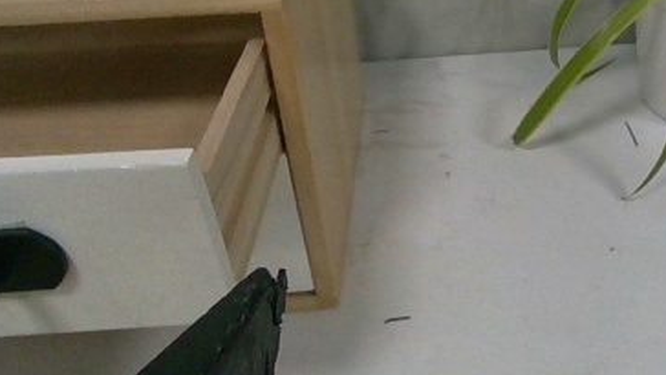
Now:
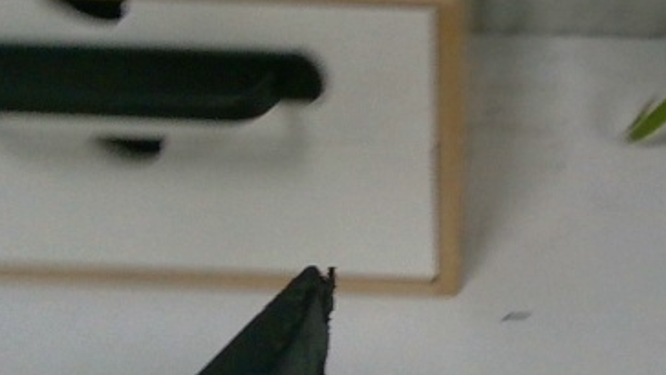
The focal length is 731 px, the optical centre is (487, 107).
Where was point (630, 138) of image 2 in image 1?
[515, 141]
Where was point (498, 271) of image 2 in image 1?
[382, 280]
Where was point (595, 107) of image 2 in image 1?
[482, 116]
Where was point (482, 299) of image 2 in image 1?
[365, 307]
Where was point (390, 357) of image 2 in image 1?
hidden
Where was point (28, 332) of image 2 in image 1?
out of view
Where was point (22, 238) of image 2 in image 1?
out of view
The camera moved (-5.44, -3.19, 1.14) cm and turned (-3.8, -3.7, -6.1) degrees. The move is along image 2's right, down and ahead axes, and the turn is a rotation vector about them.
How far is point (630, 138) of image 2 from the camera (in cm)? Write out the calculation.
Same point in image 1: (515, 141)
Lens distortion: small
Without the rotation = (515, 141) rotated by (3.8, 3.7, 6.1) degrees = (561, 98)
Disparity in x = 561 - 630 = -69 px
Pixels from centre = 561 - 487 = 74 px
Depth = (focal length * move right - pixels from centre * move ahead) / disparity = (731 * (-5.44) - 74 * 1.14) / (-69) = (-3976.64 - 84.36) / (-69) = -4061 / (-69) = 58.9 cm
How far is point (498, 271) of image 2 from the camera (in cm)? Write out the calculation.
Same point in image 1: (382, 280)
Lens distortion: small
Without the rotation = (382, 280) rotated by (3.8, 3.7, 6.1) degrees = (416, 219)
Disparity in x = 416 - 498 = -82 px
Pixels from centre = 416 - 487 = -71 px
Depth = (focal length * move right - pixels from centre * move ahead) / disparity = (731 * (-5.44) - (-71) * 1.14) / (-82) = (-3976.64 - (-80.94)) / (-82) = -3895.7 / (-82) = 47.5 cm
